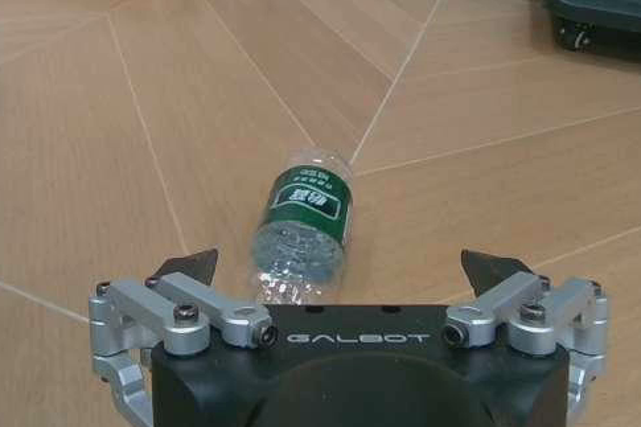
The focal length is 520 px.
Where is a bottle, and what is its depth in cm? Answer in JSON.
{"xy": [299, 246], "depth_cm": 31.8}
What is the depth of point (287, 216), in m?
0.328
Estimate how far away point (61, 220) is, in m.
0.384
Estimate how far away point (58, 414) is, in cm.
27.0
